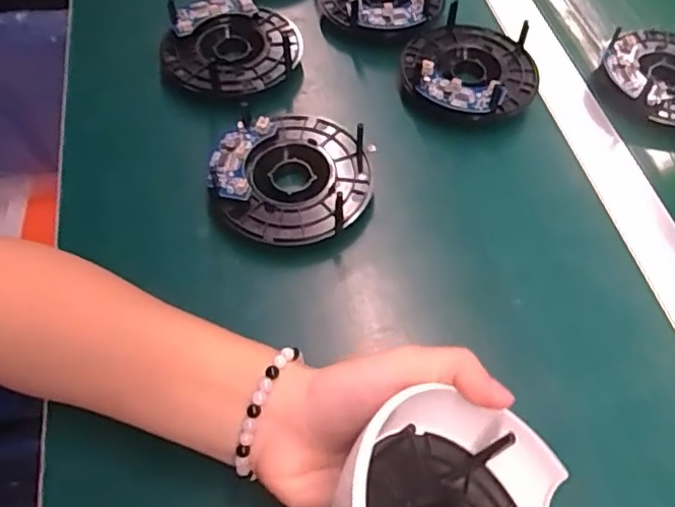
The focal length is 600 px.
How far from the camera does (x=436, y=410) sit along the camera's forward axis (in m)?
0.256

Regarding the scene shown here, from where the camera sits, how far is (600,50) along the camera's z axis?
47.3 centimetres

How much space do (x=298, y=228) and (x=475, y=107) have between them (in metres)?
0.154

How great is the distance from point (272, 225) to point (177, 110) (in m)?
0.130

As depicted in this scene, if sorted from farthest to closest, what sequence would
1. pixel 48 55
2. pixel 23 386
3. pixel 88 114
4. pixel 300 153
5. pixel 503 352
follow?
pixel 48 55 → pixel 88 114 → pixel 300 153 → pixel 503 352 → pixel 23 386

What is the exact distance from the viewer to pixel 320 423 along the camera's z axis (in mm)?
252

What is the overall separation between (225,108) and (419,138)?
0.140 m

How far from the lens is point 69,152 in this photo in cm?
42.4

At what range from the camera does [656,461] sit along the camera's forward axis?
306 mm

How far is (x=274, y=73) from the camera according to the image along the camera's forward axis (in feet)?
1.426

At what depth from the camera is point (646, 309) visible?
13.76 inches

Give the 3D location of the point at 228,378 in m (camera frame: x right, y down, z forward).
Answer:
(-0.047, 0.054, 0.267)

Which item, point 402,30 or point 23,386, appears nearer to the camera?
point 23,386

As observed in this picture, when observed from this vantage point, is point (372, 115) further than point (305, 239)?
Yes

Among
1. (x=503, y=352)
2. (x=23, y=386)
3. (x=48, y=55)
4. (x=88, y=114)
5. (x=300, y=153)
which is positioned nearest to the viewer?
(x=23, y=386)

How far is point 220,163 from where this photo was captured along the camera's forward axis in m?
0.376

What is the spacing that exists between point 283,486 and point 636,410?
197mm

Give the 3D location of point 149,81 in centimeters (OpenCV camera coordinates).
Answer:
(-13.7, -12.7, 44.1)

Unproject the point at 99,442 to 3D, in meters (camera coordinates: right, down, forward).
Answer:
(-0.111, 0.088, 0.295)

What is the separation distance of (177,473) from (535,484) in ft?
0.537

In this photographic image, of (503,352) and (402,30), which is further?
(402,30)

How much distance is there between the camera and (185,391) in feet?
0.874
